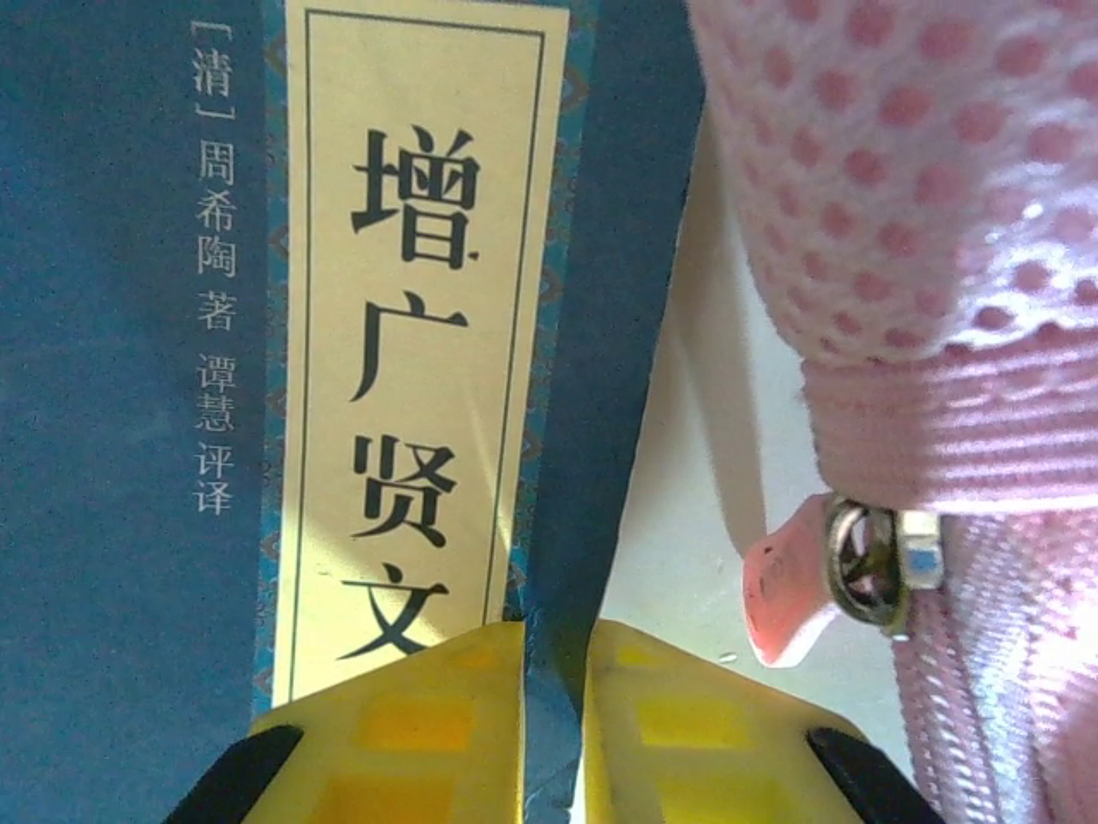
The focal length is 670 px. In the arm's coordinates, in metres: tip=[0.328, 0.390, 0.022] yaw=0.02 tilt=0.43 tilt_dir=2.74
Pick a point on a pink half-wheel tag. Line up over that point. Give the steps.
Pink half-wheel tag: pixel (791, 608)
Where the gripper would land: (555, 653)
Gap right in the image ~ 0.029 m
Gap up in the image ~ 0.020 m
Image right, in the arm's axes = (cos(yaw), sin(yaw)) = (cos(0.02), sin(0.02)) = (1.000, 0.020)
Image up, in the arm's axes = (-sin(yaw), cos(yaw)) = (-0.020, 1.000)
Move = gap right * image right + gap up * image up = 0.029 * (1.000, 0.020) + 0.020 * (-0.020, 1.000) = (0.029, 0.021) m
New position = tip + move = (0.328, 0.390) + (0.029, 0.021) = (0.357, 0.411) m
Distance to move = sqrt(0.029**2 + 0.021**2) = 0.036 m
Already lined up (within 0.02 m)? 0.036 >= 0.02, so no
